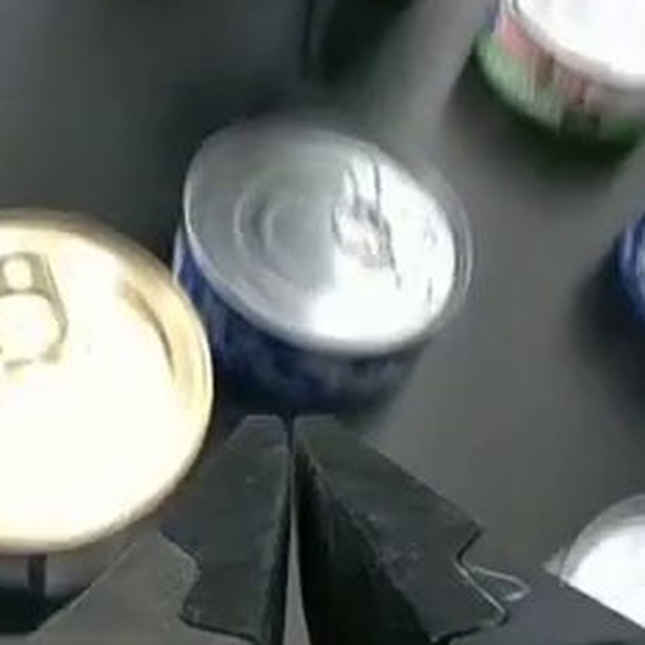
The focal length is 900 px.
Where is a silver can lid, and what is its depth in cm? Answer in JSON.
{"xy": [328, 231], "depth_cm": 26.4}
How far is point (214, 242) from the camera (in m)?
0.251
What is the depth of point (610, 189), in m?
0.341
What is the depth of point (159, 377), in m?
0.209
